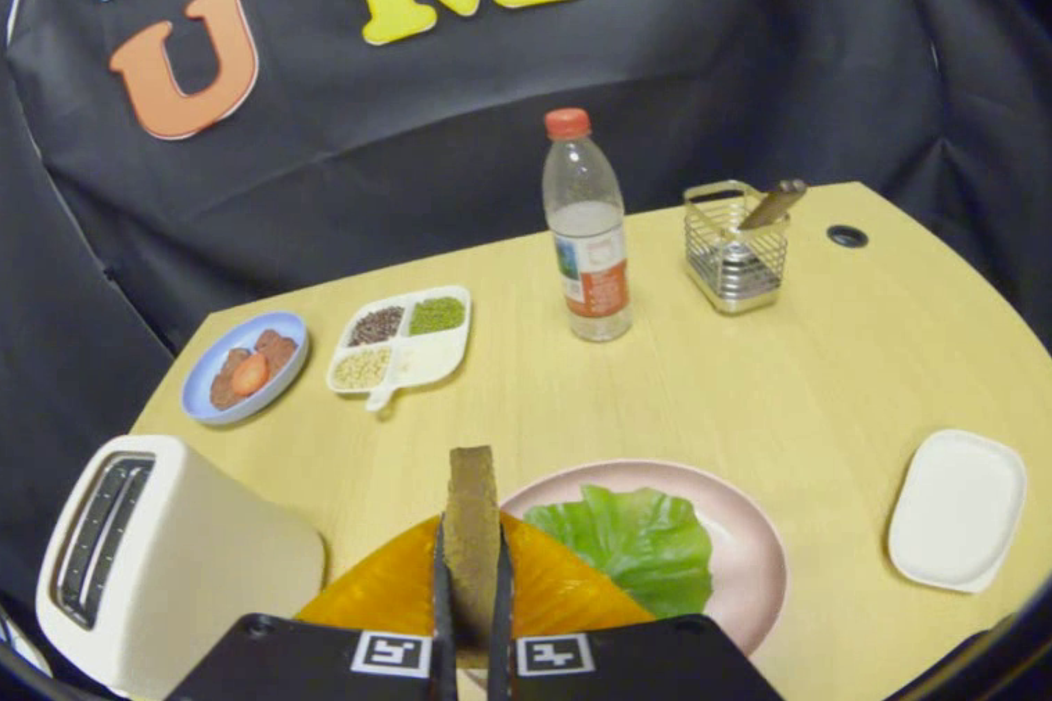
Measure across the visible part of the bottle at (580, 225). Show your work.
Physical span ~ 5.8 cm
Edges: (552, 231), (623, 216)
Span in the image = sqrt((623 - 552)**2 + (231 - 216)**2) = 73 px
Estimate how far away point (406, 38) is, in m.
0.527
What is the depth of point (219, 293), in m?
0.765
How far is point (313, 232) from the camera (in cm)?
71.5
